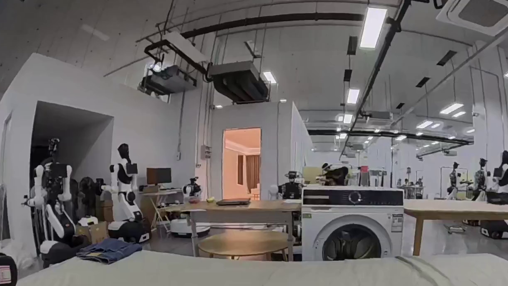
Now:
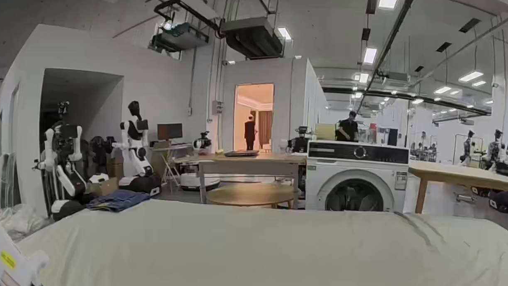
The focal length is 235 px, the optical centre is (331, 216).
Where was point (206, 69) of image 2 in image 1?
[195, 113]
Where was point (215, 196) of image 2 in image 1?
[207, 246]
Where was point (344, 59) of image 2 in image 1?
[328, 101]
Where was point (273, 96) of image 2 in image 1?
[260, 140]
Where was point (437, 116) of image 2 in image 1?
[421, 150]
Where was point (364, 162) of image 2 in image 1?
[359, 207]
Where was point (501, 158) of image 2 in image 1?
[488, 186]
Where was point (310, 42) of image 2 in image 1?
[294, 85]
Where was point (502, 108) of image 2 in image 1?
[484, 136]
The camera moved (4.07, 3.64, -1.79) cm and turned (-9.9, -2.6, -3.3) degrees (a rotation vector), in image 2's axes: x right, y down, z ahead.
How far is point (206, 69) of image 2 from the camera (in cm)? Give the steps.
Match in image 1: (195, 113)
Lens distortion: too large to triangulate
Depth ~ 467.9 cm
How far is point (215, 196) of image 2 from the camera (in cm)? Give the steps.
Match in image 1: (207, 246)
Lens distortion: too large to triangulate
Depth ~ 160.9 cm
